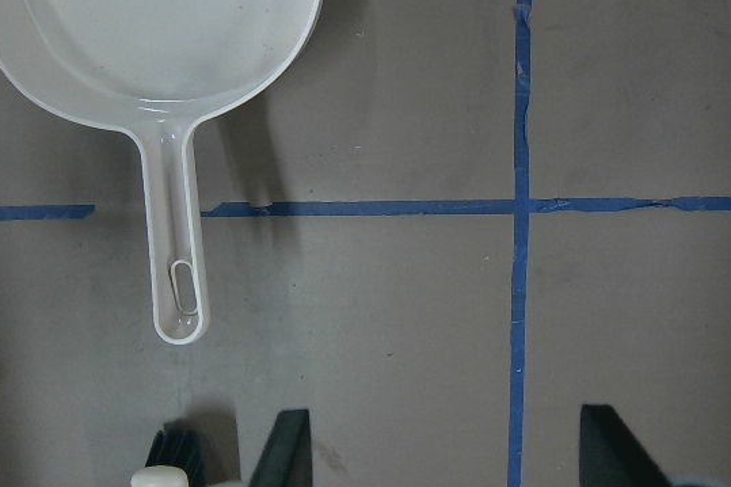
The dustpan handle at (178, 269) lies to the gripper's left.
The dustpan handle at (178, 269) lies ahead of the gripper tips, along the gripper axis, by 0.208 metres.
